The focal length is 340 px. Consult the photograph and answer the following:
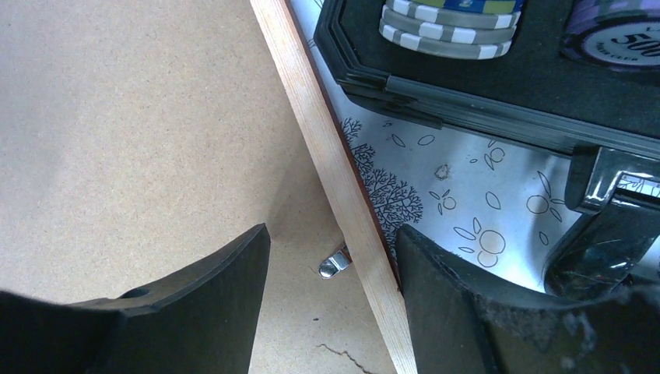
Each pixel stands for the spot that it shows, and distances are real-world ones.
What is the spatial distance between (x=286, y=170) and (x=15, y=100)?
16.3 cm

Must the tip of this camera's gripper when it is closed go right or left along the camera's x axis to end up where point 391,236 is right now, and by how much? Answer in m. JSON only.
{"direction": "right", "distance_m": 0.027}

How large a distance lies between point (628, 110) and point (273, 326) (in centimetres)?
15.3

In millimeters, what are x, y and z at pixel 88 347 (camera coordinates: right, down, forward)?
(-34, 21, 46)

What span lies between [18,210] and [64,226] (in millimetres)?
32

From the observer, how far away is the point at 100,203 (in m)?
0.175

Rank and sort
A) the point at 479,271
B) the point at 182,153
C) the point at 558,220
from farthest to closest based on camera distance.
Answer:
the point at 182,153, the point at 558,220, the point at 479,271

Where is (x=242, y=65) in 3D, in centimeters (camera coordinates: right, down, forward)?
(-4.2, -5.8, 15.6)

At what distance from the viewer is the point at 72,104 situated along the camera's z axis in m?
0.176

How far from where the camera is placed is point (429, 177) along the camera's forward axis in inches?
5.87

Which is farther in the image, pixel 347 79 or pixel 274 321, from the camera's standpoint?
pixel 274 321

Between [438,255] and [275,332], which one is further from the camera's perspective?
[275,332]

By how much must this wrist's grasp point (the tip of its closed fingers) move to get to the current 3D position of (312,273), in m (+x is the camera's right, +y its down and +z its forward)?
(-0.009, 0.019, 0.004)

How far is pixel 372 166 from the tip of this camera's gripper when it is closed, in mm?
35

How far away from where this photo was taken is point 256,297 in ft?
0.402

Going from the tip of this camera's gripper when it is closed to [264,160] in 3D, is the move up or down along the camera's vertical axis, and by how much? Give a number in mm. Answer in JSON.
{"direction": "up", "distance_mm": 32}

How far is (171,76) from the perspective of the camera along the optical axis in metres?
0.163

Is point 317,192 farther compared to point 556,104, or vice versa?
point 317,192

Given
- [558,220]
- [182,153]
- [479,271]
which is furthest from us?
[182,153]

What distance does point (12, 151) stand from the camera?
0.610ft

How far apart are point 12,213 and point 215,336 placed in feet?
0.607

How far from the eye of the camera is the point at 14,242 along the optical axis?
0.616ft

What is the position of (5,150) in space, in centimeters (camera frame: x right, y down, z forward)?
(-18.4, -2.2, 18.7)

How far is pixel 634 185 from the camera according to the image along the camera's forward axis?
3.63 inches

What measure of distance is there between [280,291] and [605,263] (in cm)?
12.5

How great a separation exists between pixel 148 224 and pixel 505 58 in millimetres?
169

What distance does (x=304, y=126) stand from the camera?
0.142 meters
